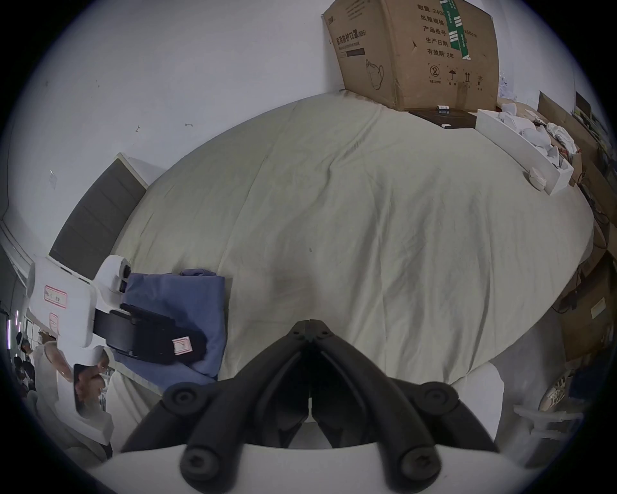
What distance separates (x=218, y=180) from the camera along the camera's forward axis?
0.428 m

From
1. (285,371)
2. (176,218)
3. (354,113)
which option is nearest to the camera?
(285,371)

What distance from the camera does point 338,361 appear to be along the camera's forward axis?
66mm

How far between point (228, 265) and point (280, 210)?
0.375 feet

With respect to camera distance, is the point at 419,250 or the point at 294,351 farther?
the point at 419,250

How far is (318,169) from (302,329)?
28.7cm

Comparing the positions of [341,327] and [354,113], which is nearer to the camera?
[341,327]

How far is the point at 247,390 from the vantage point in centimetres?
4.6

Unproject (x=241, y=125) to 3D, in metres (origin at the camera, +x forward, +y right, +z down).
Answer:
(0.784, -0.351, -0.639)

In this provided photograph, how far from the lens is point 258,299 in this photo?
0.205 meters

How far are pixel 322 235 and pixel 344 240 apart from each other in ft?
0.097

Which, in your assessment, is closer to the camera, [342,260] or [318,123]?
[342,260]

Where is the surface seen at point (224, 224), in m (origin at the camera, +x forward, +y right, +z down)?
(0.305, -0.152, -0.042)

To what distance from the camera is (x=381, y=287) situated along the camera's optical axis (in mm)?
174

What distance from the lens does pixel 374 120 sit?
397mm

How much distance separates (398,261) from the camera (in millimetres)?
182

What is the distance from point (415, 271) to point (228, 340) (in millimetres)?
224

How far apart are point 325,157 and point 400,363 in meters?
0.352

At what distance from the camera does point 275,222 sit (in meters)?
0.266

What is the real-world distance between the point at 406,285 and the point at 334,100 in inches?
32.07

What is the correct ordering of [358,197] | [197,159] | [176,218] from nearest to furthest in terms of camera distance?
1. [358,197]
2. [176,218]
3. [197,159]

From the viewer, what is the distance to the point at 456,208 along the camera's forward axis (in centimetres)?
19.1

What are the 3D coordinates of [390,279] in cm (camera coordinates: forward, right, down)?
(17.5, 8.5, 3.3)
